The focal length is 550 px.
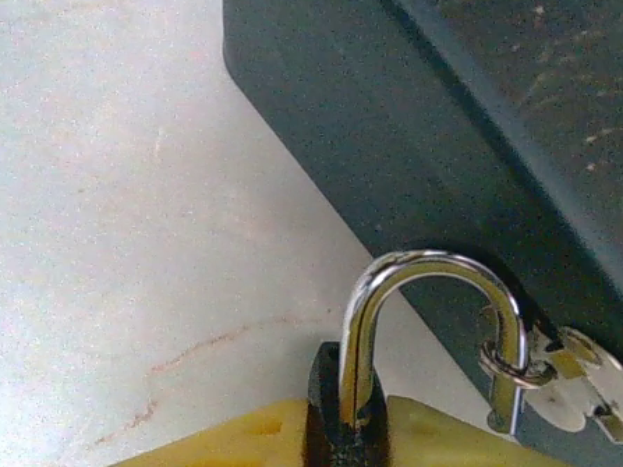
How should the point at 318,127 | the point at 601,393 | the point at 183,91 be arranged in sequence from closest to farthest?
the point at 601,393 < the point at 318,127 < the point at 183,91

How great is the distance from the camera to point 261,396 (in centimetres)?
11.7

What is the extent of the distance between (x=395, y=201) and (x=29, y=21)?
87 mm

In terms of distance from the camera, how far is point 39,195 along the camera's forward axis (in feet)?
0.37

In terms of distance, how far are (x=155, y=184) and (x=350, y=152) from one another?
0.153ft

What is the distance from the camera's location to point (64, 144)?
4.53 inches

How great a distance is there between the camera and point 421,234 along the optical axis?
90 mm

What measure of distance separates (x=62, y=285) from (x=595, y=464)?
0.10 metres

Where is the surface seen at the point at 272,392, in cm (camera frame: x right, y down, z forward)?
(-0.8, 3.4, 11.7)

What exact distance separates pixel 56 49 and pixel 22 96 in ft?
0.04

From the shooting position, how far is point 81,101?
0.12 metres

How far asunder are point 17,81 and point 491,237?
0.10m

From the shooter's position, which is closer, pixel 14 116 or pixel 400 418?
pixel 400 418

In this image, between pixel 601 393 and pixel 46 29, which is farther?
pixel 46 29

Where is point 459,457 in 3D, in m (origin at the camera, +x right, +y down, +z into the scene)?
(0.019, 0.029, 0.071)

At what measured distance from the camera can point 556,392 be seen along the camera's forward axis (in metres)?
0.08

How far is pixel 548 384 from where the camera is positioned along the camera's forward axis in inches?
3.01

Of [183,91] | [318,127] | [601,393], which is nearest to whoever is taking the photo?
[601,393]

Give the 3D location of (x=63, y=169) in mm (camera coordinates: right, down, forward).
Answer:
(-51, -13, 115)

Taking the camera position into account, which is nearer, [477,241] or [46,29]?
[477,241]

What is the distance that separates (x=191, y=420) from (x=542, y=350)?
7.4cm

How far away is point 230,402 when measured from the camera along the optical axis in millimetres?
115

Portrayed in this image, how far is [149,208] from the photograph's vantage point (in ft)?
0.38
